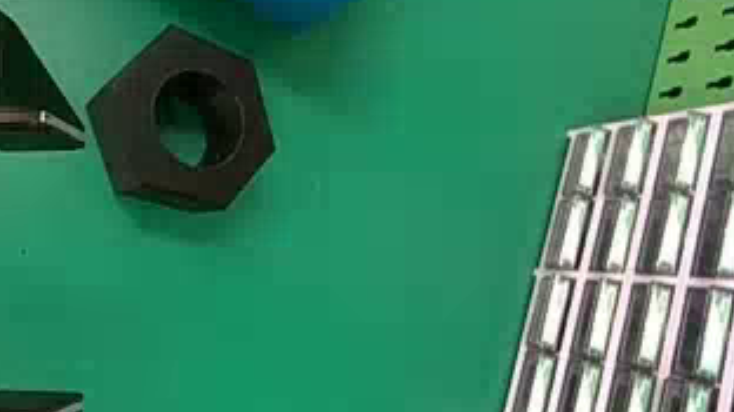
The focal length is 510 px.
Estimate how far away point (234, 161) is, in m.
0.279
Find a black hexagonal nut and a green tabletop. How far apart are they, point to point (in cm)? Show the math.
Black hexagonal nut: at (132, 161), depth ≈ 25.2 cm
Green tabletop: at (332, 337), depth ≈ 38.7 cm
Gap in the image plane ≈ 15.0 cm
Depth gap = 38.7 - 25.2 = 13.5 cm
Straight-line distance = sqrt(gap in the image plane^2 + depth gap^2) = sqrt(15.0^2 + 13.5^2) = 20.2 cm
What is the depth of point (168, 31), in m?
0.259
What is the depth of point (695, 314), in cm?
40.8
